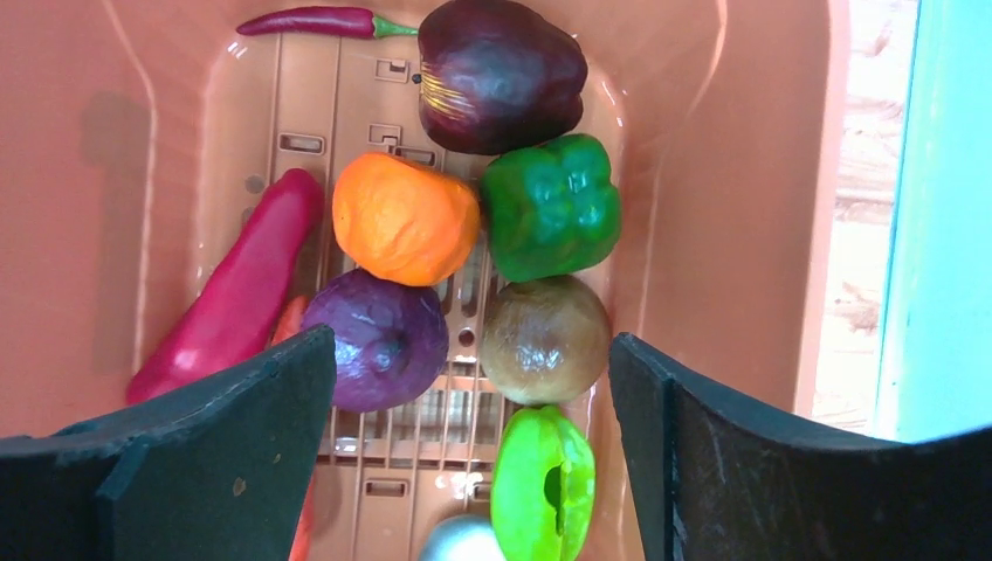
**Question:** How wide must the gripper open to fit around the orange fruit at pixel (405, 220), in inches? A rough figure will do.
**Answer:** Close to 3in.

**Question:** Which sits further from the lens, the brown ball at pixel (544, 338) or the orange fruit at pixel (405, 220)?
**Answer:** The brown ball is the farther one.

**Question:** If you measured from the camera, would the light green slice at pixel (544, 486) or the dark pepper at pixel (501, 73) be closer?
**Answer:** I'd say the dark pepper.

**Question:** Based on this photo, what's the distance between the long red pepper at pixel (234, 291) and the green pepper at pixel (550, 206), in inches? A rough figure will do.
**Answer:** Looks like 6in.

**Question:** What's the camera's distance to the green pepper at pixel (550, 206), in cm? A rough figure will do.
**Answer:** It's 22cm away.

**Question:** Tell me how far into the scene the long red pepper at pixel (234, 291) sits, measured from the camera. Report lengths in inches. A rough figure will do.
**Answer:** Looks like 9in.

